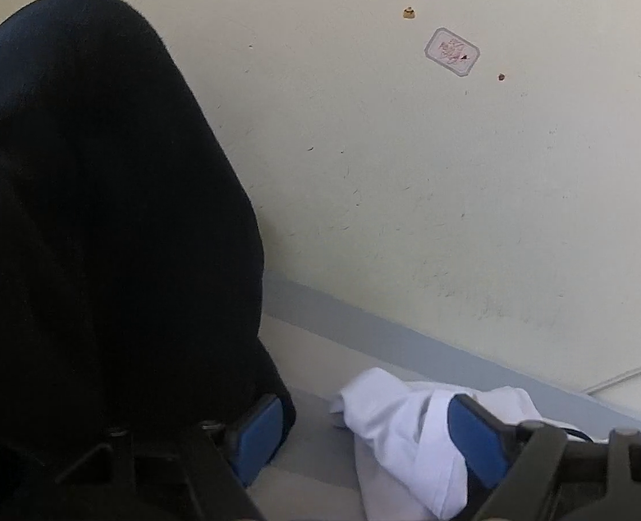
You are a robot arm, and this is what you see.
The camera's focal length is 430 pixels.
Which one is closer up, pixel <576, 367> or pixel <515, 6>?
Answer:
pixel <515, 6>
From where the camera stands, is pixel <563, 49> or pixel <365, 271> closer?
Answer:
pixel <563, 49>
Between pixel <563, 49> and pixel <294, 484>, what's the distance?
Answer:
roughly 334 mm
